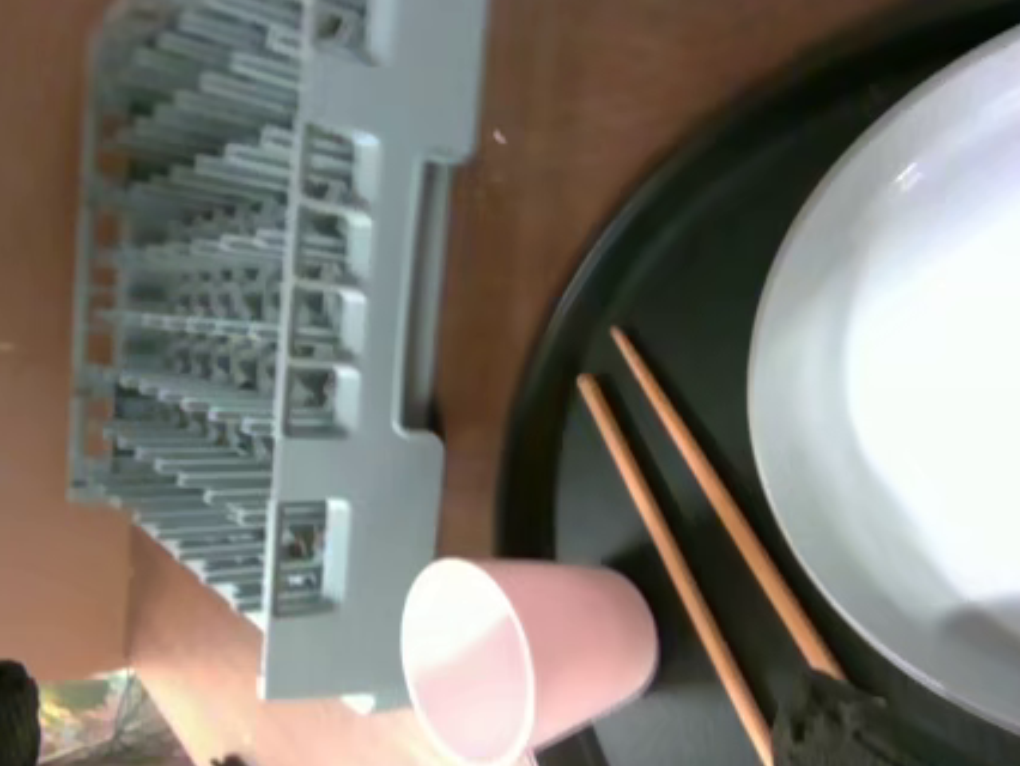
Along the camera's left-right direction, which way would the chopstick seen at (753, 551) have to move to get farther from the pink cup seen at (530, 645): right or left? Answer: Right.
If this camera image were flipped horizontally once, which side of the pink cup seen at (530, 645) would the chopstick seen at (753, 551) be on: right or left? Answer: Left.
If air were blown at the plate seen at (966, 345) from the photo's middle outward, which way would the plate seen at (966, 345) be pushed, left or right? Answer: Right.
